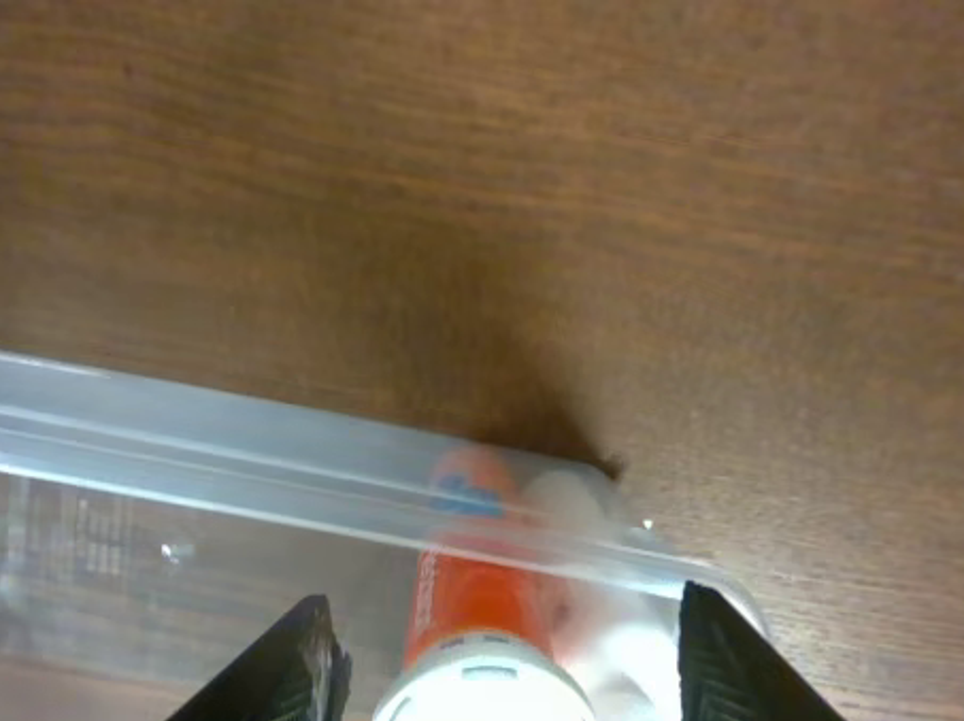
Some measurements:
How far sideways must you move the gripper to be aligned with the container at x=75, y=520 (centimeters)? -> left 14.2
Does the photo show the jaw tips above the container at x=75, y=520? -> no
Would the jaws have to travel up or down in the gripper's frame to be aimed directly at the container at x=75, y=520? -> down
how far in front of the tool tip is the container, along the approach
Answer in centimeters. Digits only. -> 12.6
